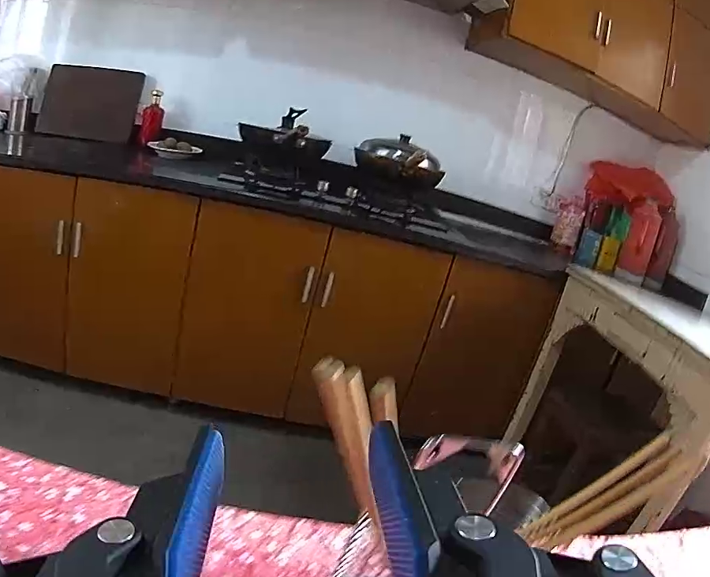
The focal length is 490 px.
Operator: how far point column 165, row 133 from point column 588, row 58
Use metres. Just the number.
Robot: 1.60
Operator: how far point column 191, row 533 from point column 93, row 505
Use metres. Just the number.
Robot: 0.36
Operator: how far point column 226, row 406 from point column 401, row 503
Use metres. Just the number.
Robot: 1.51
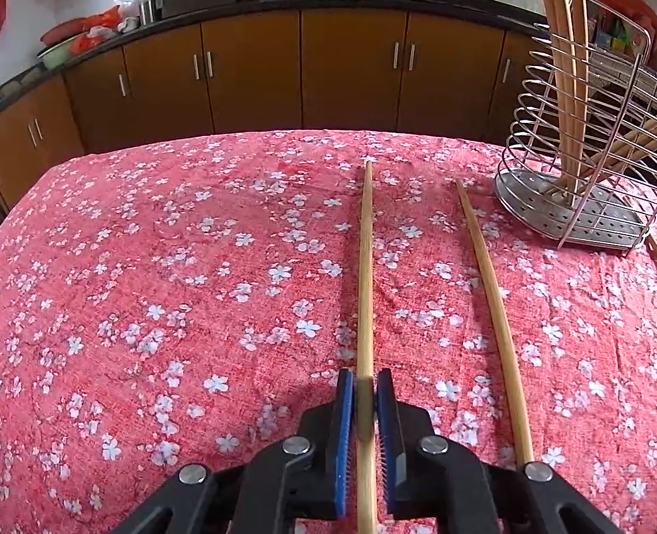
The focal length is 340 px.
Operator: how far point column 188, row 201 from point column 153, row 78
Use metres. Just the number.
Robot: 1.30
Operator: how far point column 447, row 208 from point column 235, row 27
Use metres. Just the number.
Robot: 1.21
Operator: how far point column 523, row 375 from point column 341, row 44
Use metres. Just the number.
Robot: 1.24
